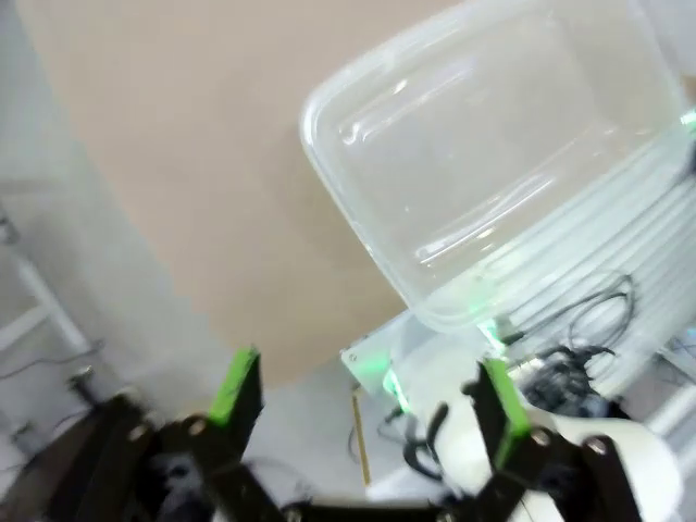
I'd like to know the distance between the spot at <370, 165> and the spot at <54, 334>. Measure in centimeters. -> I'd say 152.0 cm.
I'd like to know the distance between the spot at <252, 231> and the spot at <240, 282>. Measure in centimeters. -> I'd say 5.2 cm.
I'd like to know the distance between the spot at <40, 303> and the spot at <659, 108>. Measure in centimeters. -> I'd say 182.9 cm.
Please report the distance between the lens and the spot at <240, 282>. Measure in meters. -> 0.370 m from the camera.
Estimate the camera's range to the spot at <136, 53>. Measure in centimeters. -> The depth is 29.9 cm.
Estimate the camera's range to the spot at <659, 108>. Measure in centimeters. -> 34.8 cm, roughly.
